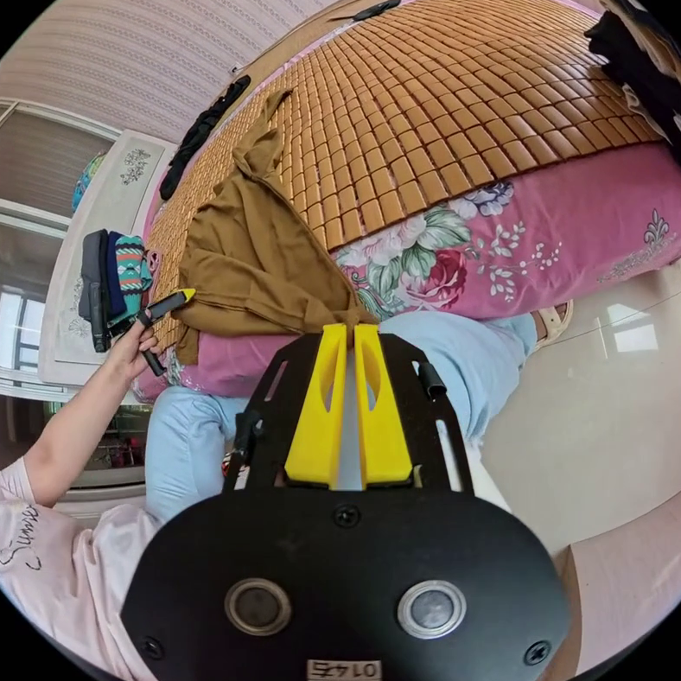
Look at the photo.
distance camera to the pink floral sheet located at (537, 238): 19.5 cm
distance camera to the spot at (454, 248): 24.3 cm
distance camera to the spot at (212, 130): 93.7 cm
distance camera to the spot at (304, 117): 41.6 cm
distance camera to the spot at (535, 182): 18.2 cm
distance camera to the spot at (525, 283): 22.3 cm
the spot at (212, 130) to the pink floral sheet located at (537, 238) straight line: 160.7 cm
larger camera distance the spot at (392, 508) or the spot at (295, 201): the spot at (295, 201)
